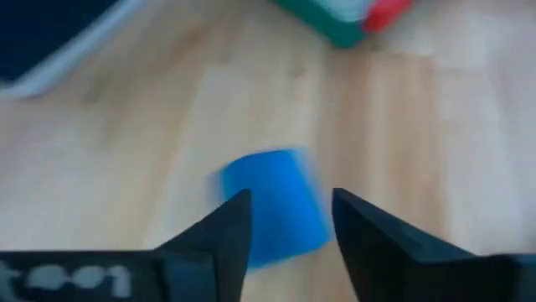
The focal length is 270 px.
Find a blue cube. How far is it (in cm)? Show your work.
Location: (272, 208)
Edge pixels: (252, 154), (292, 256)
Span in pixels = √((292 − 252)² + (256 − 154)²) = 110 px
Physical span ≈ 5.2 cm
Depth = focal length × physical span / span in pixels = 270 × 5.2 / 110 = 12.8 cm
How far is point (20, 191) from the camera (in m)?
0.18
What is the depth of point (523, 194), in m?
0.16
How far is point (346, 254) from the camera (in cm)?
9.1
